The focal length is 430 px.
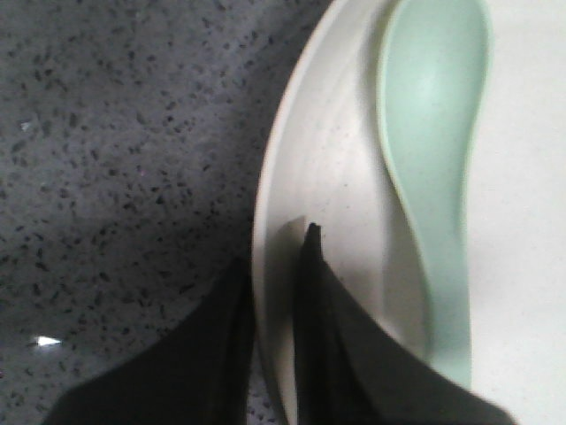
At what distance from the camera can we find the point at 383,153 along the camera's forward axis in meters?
0.142

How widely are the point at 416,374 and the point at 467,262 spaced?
97 mm

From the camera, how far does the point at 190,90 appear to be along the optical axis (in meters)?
0.131

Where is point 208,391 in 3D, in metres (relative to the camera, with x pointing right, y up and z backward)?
(-0.011, -0.028, -0.062)

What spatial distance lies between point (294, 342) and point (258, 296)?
19 millimetres

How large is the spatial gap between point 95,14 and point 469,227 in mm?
139

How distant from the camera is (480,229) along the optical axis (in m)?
0.157

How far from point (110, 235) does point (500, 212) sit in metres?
0.133

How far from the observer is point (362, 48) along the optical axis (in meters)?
0.131

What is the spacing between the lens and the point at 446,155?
0.143 meters

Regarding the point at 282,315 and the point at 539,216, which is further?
the point at 539,216

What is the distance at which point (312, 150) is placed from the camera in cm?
13.2

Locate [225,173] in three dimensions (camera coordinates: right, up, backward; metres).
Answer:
(-0.018, 0.006, -0.133)

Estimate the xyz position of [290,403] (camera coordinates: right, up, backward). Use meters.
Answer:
(0.002, -0.059, -0.123)

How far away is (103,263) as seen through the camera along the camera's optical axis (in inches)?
4.90

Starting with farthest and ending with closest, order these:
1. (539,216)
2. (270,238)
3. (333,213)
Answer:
1. (539,216)
2. (333,213)
3. (270,238)

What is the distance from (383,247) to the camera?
0.480 feet

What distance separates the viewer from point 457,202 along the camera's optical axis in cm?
14.8

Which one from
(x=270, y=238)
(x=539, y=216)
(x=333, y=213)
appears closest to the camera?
(x=270, y=238)

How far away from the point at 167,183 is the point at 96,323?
4.4 centimetres

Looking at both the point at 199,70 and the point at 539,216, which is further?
the point at 539,216

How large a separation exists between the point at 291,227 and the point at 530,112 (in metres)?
0.102
